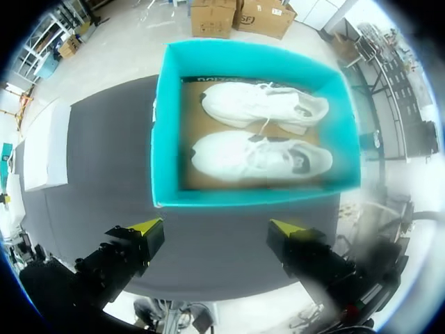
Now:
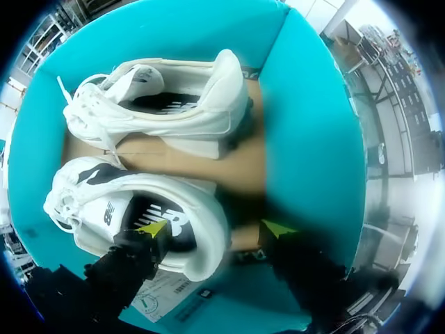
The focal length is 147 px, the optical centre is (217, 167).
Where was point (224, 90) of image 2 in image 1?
[324, 113]
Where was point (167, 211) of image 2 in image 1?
[296, 157]
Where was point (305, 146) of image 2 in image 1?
[339, 131]
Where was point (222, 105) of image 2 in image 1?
[322, 116]
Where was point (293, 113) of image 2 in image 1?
[334, 118]
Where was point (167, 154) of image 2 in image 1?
[280, 132]
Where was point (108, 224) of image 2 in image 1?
[287, 161]
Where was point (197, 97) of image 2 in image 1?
[299, 107]
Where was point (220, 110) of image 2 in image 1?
[321, 118]
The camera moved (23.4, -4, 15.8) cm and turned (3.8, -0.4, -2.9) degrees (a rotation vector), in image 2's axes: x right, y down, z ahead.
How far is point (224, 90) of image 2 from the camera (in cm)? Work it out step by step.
Same point in image 1: (324, 113)
Lens distortion: too large to triangulate
Depth ≈ 8.7 cm
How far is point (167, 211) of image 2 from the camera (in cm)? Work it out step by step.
Same point in image 1: (296, 157)
Lens distortion: too large to triangulate
Depth ≈ 14.2 cm
